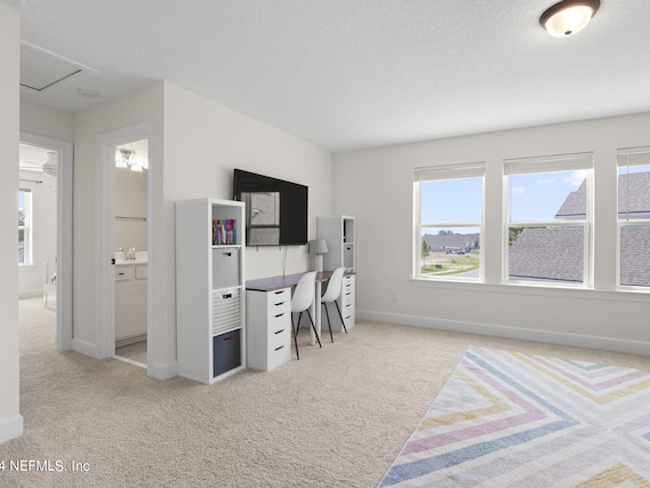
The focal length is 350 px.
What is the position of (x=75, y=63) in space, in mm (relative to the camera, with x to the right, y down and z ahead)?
(-1893, -1373, 2702)

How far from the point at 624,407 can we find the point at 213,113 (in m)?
4.19

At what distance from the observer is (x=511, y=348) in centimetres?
391

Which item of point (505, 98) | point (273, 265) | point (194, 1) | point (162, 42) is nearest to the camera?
point (194, 1)

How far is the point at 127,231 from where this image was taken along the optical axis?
16.5 feet

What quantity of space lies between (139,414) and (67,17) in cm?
259

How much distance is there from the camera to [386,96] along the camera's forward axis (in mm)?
3327

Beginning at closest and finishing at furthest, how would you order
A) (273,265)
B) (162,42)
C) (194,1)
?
1. (194,1)
2. (162,42)
3. (273,265)

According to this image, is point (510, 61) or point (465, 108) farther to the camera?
point (465, 108)

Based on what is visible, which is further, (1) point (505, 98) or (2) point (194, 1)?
(1) point (505, 98)

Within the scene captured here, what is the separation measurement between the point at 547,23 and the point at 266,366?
3266 millimetres

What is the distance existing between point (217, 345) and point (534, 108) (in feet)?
12.7

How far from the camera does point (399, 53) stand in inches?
99.8

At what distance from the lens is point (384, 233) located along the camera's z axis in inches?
203

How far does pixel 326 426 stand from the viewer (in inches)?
89.8

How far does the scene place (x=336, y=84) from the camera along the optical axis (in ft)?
10.1

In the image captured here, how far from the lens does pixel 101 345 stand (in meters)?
3.54

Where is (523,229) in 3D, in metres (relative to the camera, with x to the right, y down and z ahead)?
(2.47, -0.19, 4.35)

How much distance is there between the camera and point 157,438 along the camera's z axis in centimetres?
216

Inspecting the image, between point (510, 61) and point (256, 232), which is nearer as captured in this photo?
point (510, 61)

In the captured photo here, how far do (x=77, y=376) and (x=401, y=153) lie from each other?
450 cm

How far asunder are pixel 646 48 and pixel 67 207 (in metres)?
5.18

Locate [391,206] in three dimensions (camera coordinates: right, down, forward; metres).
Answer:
(0.96, -0.55, 5.10)
